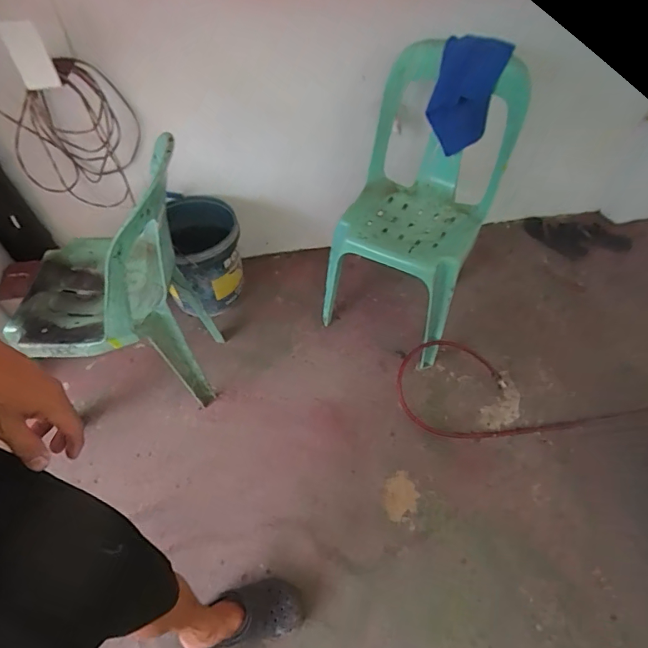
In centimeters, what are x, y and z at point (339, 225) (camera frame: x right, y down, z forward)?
(4.6, -28.3, 128.3)

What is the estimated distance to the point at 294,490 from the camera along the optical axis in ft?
4.066

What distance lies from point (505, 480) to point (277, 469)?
2.126 feet

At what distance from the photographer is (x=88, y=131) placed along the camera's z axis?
52.03 inches

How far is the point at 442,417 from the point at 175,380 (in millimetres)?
871

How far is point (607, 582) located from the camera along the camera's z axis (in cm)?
111.7

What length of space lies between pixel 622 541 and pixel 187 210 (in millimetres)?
1687

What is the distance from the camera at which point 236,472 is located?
128.8 cm

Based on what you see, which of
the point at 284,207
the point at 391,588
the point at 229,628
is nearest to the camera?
the point at 229,628

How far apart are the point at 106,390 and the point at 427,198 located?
1.244 m

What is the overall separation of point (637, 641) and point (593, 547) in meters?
0.203

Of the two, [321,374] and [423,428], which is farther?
[321,374]

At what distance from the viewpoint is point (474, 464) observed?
1278mm

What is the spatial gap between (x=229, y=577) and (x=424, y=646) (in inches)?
18.94

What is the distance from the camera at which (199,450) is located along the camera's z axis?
133.6cm

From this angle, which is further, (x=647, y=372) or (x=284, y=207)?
(x=284, y=207)

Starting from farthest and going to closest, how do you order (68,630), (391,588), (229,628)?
(391,588)
(229,628)
(68,630)

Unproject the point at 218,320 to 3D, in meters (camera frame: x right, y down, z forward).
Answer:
(-0.388, -0.013, 1.629)

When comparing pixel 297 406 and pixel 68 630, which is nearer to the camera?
pixel 68 630

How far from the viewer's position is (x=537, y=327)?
5.333 feet

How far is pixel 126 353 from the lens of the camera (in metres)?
1.580

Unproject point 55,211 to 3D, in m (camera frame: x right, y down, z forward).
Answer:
(-0.933, -0.391, 1.545)

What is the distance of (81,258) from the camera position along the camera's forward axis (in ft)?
4.223
